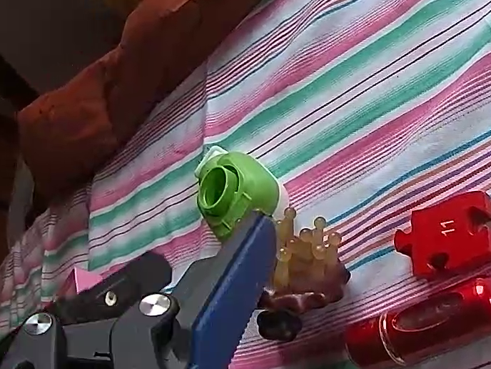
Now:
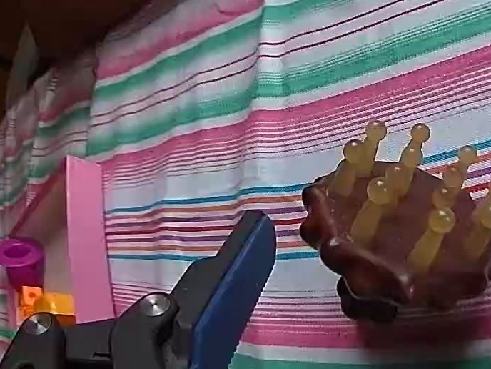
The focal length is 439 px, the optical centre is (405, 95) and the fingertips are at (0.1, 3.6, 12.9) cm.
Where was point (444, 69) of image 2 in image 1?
[313, 172]
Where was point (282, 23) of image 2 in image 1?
[217, 155]
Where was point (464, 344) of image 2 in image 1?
[341, 350]
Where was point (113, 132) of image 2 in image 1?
[108, 250]
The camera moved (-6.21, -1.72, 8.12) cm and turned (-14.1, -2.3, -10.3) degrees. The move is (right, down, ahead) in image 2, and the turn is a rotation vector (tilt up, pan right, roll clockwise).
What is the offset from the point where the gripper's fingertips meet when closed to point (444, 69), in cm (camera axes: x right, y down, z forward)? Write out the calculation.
In image 1: (313, 172)
Lens distortion: small
Corrected for the turn = (313, 172) rotated by (14.1, 2.3, 10.3) degrees = (329, 48)
Parallax in x = 329 - 444 = -115 px
Pixels from centre = 329 - 405 = -76 px
Depth = (focal length * move right - pixels from centre * move ahead) / parallax = (439 * (-6.21) - (-76) * 8.12) / (-115) = (-2726.19 - (-617.12)) / (-115) = -2109.07 / (-115) = 18.3 cm
Right of the camera = (x - centre x) * depth / focal length = (444 - 405) * 18.3 / 439 = 1.6 cm
Down from the camera = (y - centre y) * depth / focal length = (69 - 95) * 18.3 / 439 = -1.1 cm
From the fingertips = (right, down, depth) - fingertips = (1.6, -1.1, 18.3) - (0.1, 3.6, 12.9) = (1.5, -4.7, 5.4) cm
Between the fingers? no
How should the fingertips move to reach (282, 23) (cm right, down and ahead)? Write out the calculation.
In image 1: (217, 155)
Lens distortion: too large to triangulate
Depth ~ 22.8 cm
Right of the camera ~ -6.6 cm
Down from the camera ~ -3.9 cm
From the fingertips = (right, down, depth) - fingertips = (-6.6, -3.9, 22.8) - (0.1, 3.6, 12.9) = (-6.7, -7.5, 9.9) cm
Between the fingers? no
